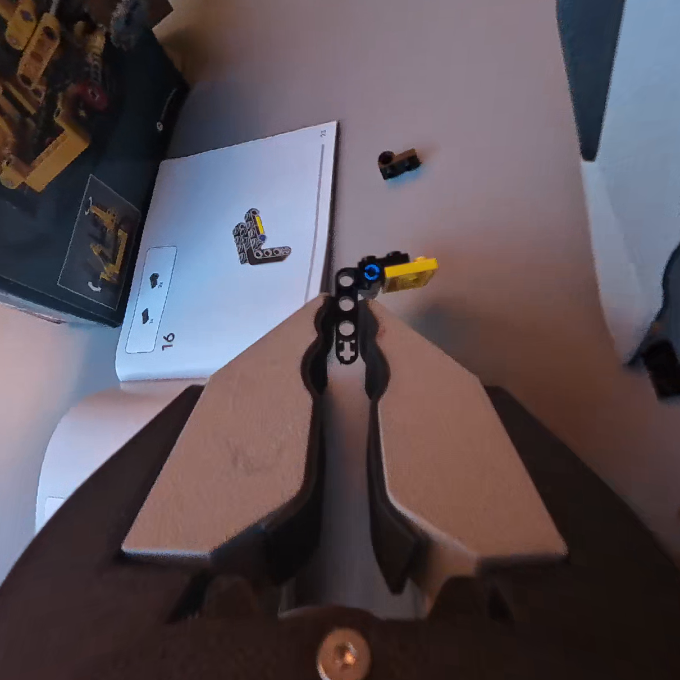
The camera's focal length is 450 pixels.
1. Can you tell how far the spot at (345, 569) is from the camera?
15.2 cm.
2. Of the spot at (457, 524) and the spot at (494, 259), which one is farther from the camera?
The spot at (494, 259).
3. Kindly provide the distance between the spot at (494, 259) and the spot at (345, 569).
12.1 cm.
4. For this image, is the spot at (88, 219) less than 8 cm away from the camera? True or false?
False.
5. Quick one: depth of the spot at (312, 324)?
11.5 cm.
